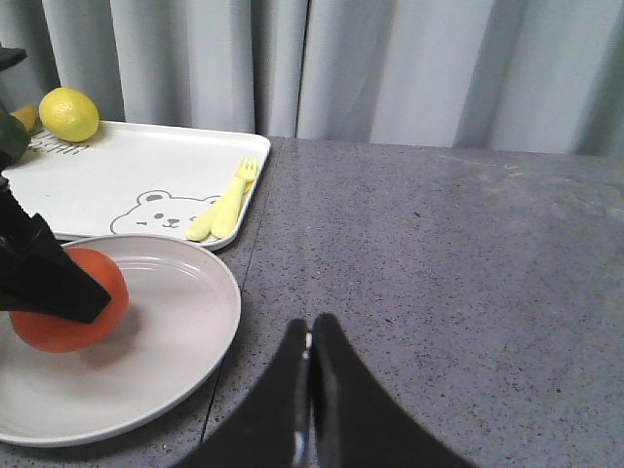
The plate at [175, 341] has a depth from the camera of 359 mm.
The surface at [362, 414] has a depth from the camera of 73 mm.
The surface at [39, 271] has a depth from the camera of 266 mm.
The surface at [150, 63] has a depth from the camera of 670 mm.
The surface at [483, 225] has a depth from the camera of 521 mm.
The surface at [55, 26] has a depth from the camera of 648 mm.
